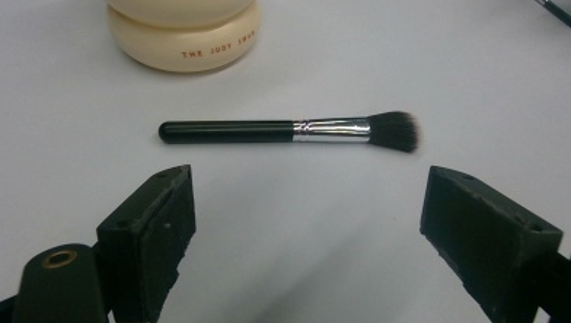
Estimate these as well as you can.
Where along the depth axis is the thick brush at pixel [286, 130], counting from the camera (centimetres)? 18.1 cm
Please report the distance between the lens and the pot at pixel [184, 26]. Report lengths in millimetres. 182 mm
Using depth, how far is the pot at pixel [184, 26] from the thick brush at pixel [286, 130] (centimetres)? 8.4 cm
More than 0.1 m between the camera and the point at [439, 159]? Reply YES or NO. YES
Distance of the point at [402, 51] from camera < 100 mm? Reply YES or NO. NO
